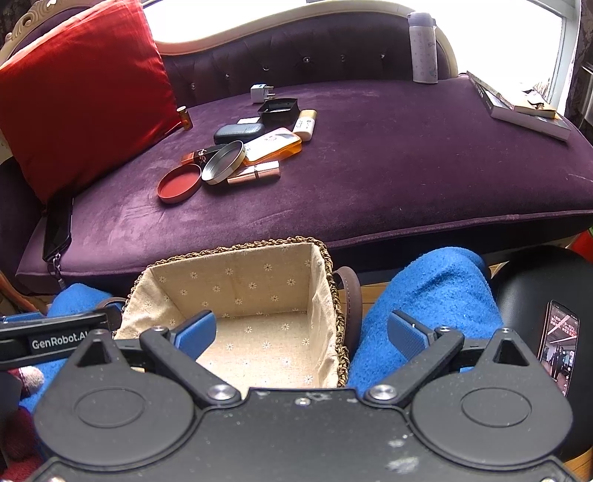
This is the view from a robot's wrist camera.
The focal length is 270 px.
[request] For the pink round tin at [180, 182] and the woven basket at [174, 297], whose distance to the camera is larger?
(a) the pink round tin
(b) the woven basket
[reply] a
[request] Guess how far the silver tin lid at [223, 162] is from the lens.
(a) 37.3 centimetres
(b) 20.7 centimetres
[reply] a
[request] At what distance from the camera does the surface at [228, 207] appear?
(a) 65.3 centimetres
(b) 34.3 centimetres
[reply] b
